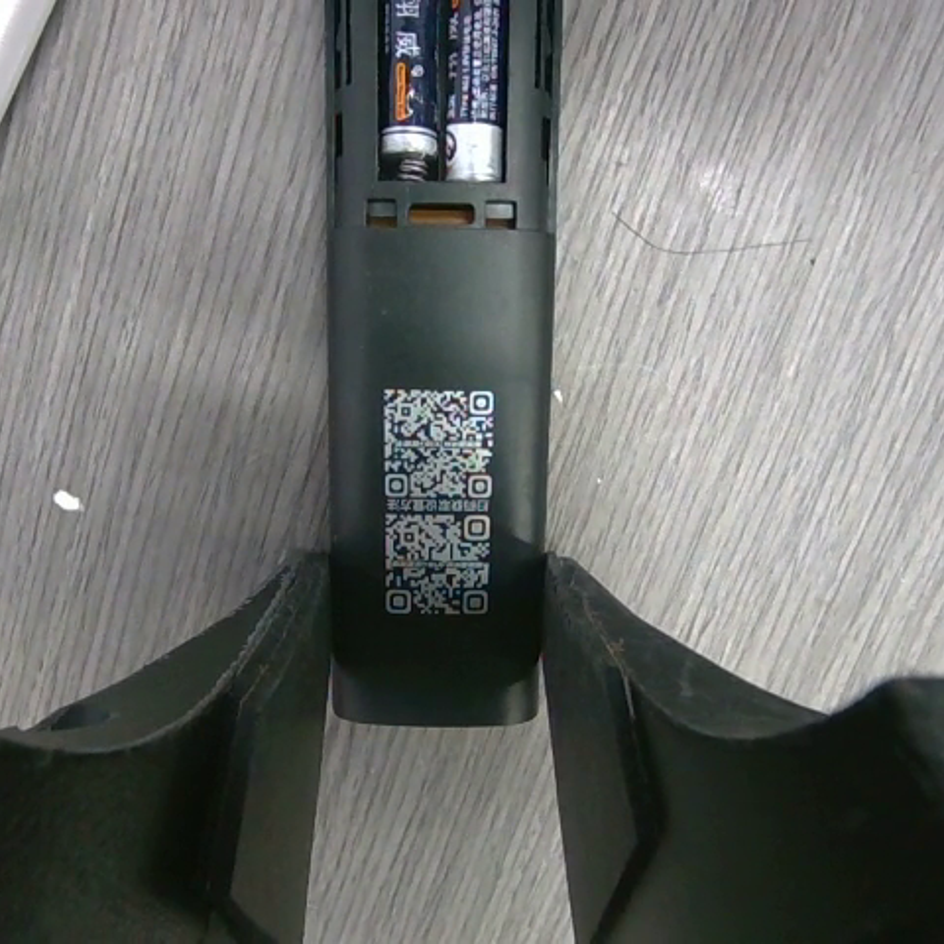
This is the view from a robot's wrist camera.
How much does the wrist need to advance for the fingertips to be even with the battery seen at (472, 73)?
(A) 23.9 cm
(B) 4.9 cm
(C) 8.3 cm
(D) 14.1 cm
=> (B)
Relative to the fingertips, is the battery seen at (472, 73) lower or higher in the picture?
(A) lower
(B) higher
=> (B)
